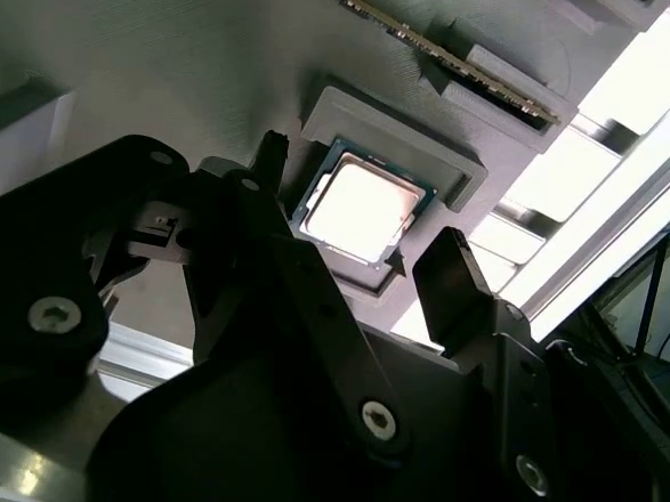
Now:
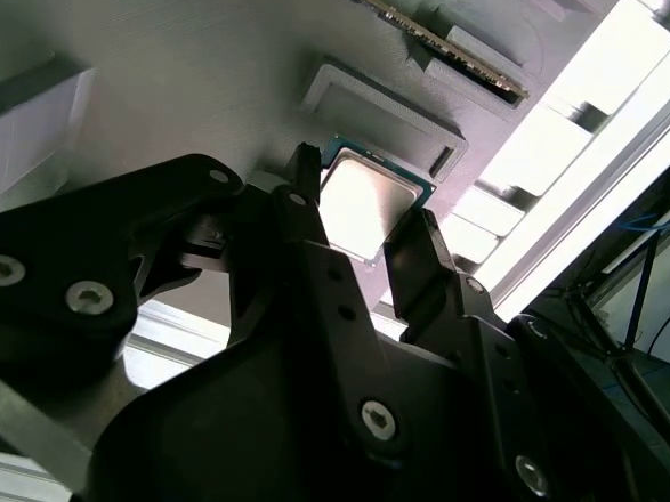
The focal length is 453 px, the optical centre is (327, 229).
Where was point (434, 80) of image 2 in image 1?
[451, 104]
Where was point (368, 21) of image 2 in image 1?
[376, 38]
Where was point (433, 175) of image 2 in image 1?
[449, 202]
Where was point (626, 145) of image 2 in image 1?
[658, 167]
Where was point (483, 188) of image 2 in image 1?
[501, 214]
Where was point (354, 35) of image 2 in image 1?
[360, 53]
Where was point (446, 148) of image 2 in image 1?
[464, 176]
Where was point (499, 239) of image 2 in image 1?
[517, 266]
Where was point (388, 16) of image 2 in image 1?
[400, 35]
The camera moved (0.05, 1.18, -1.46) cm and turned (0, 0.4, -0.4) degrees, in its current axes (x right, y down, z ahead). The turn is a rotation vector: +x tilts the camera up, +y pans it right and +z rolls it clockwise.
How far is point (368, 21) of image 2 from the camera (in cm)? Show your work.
In image 1: (376, 38)
Lens distortion: small
Corrected for the turn = (376, 38) rotated by (0, -0.4, 0.4) degrees = (374, 38)
Parallax in y = 38 - 21 = 17 px
Pixels from centre = 38 - 229 = -191 px
Depth = (focal length * move down - pixels from centre * move ahead) / parallax = (453 * 1.18 - (-191) * (-1.46)) / 17 = (534.54 - 278.86) / 17 = 255.68 / 17 = 15.0 cm
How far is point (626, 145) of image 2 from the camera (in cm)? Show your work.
In image 1: (658, 167)
Lens distortion: small
Corrected for the turn = (658, 167) rotated by (0, -0.4, 0.4) degrees = (654, 170)
Parallax in x = 654 - 626 = 28 px
Pixels from centre = 654 - 327 = 327 px
Depth = (focal length * move right - pixels from centre * move ahead) / parallax = (453 * 0.05 - 327 * (-1.46)) / 28 = (22.65 - (-477.42)) / 28 = 500.07 / 28 = 17.9 cm
